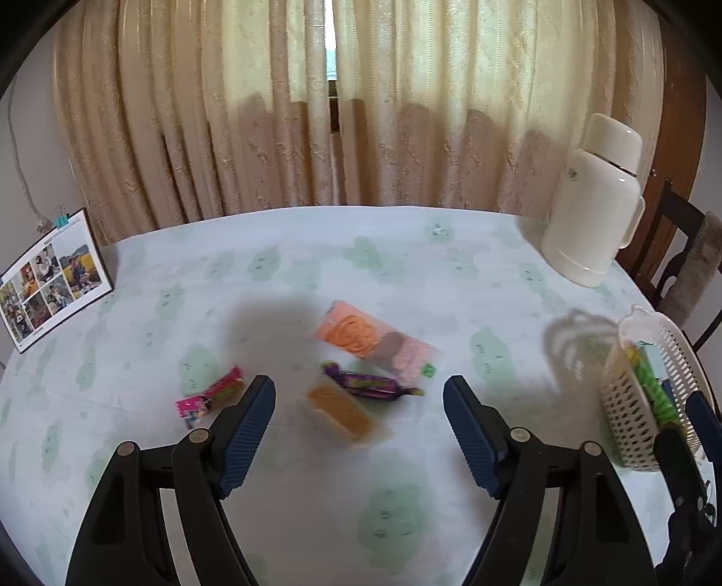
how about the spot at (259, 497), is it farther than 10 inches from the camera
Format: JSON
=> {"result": false}
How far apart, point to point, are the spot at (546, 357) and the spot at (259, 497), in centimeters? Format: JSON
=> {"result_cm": 28.5}
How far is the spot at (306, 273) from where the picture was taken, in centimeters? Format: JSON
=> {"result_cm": 31.9}
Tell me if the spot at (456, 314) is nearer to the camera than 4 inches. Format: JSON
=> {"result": false}
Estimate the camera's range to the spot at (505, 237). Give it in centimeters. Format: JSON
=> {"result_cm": 38.3}
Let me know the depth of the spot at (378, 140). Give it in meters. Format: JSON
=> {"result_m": 0.622}
